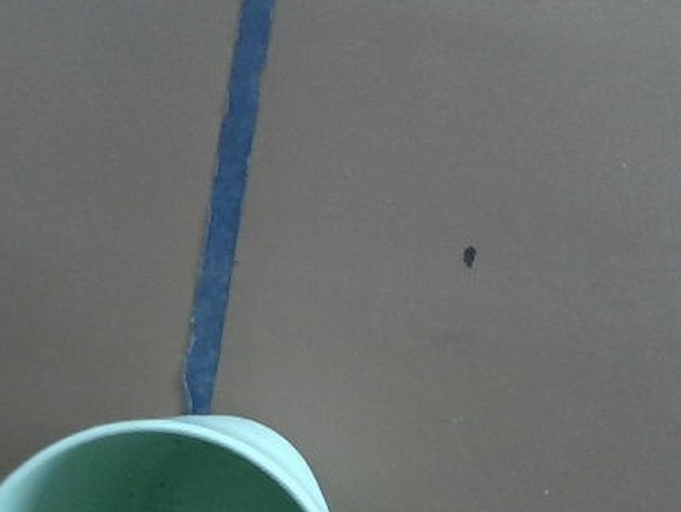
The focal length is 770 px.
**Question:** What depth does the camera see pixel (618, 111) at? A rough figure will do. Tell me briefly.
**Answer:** Looks like 23 centimeters.

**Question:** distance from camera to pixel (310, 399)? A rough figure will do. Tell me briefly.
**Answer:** Approximately 22 centimeters.

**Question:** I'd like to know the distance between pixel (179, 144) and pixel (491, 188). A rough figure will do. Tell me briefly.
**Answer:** About 9 centimeters.

